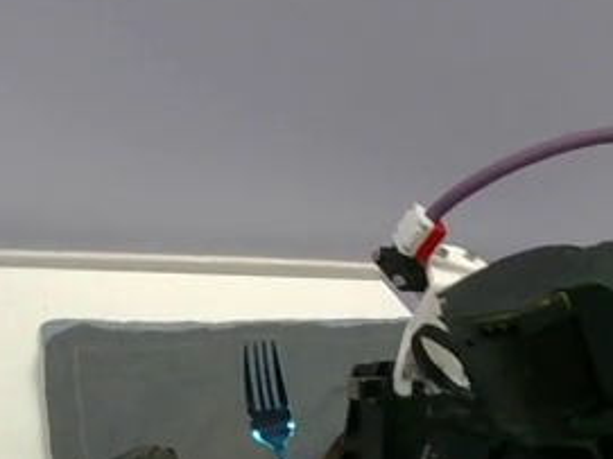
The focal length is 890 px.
The spot at x=105, y=157 lies at roughly 733 mm from the camera.
The spot at x=471, y=457 sits 346 mm from the camera.
The camera is separated from the spot at x=213, y=98 by 723 mm.
Between the spot at x=480, y=254 and the spot at x=105, y=157, the distance is 358 mm.
The spot at x=480, y=254 lies at roughly 867 mm from the camera.
